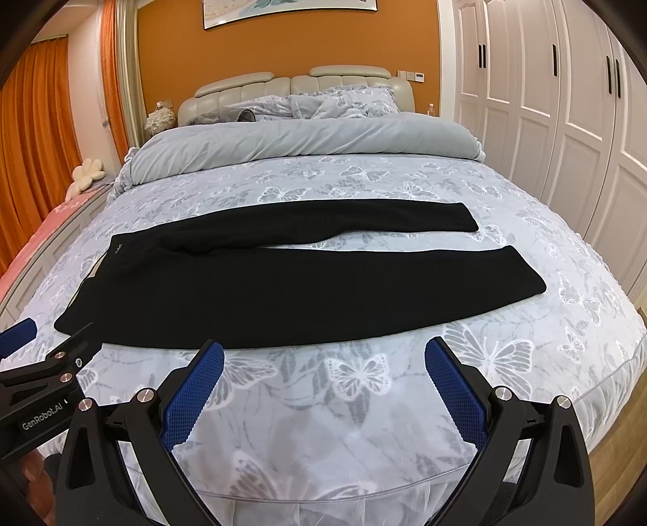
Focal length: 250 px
1. What distance separates point column 457, row 134 from the camera?
A. 20.7 cm
B. 166.8 cm
C. 41.5 cm
D. 83.2 cm
D.
2. What distance separates point column 137, row 360 from the camera?
A. 26.4 cm
B. 13.2 cm
A.
3. What distance separates point column 312, row 64 from the camera?
A. 1521.0 cm
B. 703.9 cm
C. 150.7 cm
D. 325.7 cm
C.
4. What distance separates point column 484, row 90 from the camera?
A. 129.7 cm
B. 35.9 cm
C. 55.1 cm
D. 84.5 cm
A.
5. What distance separates point column 427, row 74 from the camera?
A. 260.5 cm
B. 160.1 cm
B.
6. What distance separates point column 431, row 314 from the camera?
A. 30.5 cm
B. 204.7 cm
C. 57.6 cm
D. 108.5 cm
A.
7. How far is point column 311, row 112 from where the picture was taken?
A. 74.8 cm
B. 119.7 cm
C. 191.5 cm
D. 46.8 cm
B.
8. Find the real distance, not the image one, between point column 312, row 64 and point column 431, row 314.
A. 97.4 cm
B. 212.1 cm
B.
